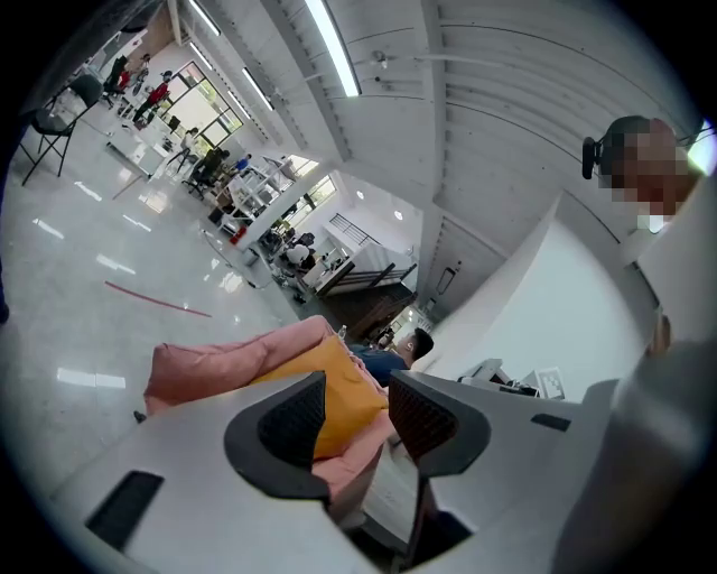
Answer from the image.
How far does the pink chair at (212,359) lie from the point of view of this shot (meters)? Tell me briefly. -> Maybe 0.42 m.
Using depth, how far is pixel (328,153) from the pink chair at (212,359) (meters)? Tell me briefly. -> Close to 4.12 m.
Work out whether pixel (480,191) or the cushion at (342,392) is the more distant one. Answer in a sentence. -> Pixel (480,191) sits farther back.
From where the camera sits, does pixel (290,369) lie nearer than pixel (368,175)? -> yes
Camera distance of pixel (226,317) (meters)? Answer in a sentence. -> Its depth is about 1.45 m.
